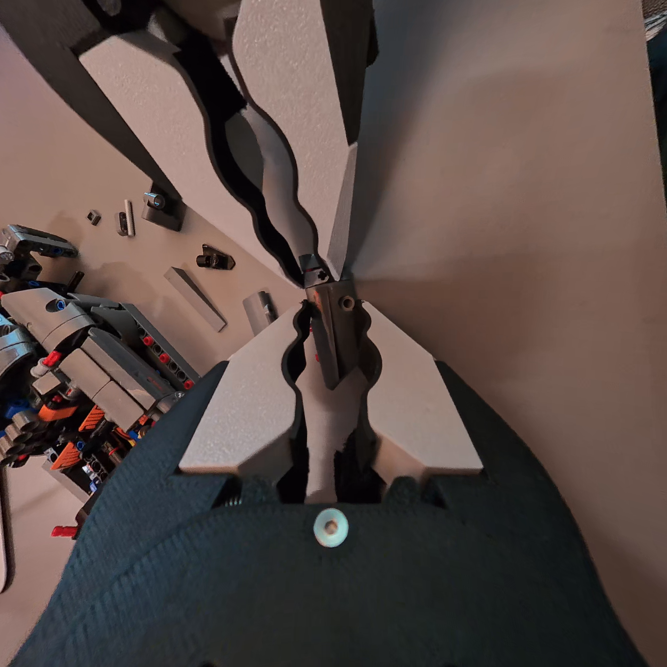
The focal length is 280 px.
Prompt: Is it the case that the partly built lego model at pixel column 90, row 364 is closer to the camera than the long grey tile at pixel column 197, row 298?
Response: yes

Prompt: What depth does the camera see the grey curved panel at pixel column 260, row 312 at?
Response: 16.1cm

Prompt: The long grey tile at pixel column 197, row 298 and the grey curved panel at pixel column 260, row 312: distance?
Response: 4.4cm

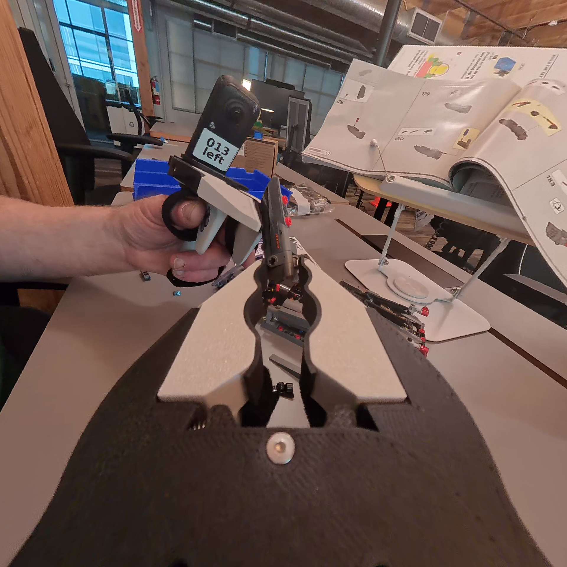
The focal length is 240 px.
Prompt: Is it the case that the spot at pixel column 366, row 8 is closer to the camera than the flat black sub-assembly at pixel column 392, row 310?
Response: no

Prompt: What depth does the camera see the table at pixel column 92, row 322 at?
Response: 27.0cm

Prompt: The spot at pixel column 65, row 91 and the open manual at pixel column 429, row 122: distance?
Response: 626.5cm

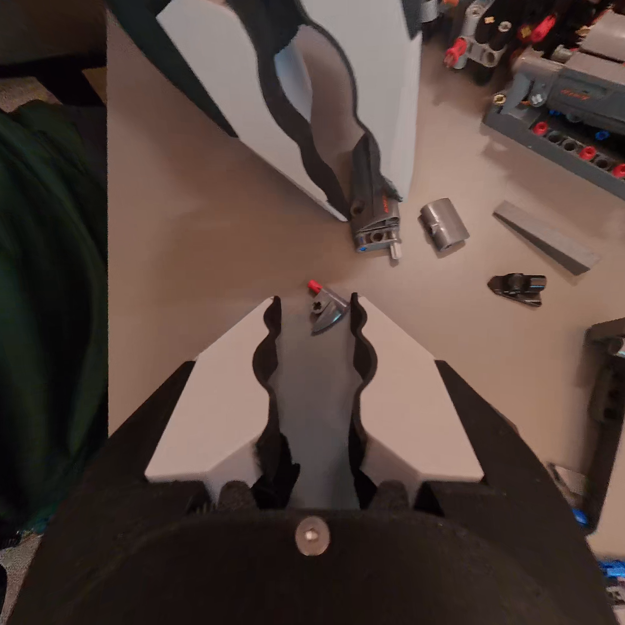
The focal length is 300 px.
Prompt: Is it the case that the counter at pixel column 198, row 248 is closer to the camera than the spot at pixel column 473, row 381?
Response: no

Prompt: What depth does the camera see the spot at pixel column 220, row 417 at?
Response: 7.3cm

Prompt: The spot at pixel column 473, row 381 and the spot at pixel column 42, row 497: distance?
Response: 26.3cm

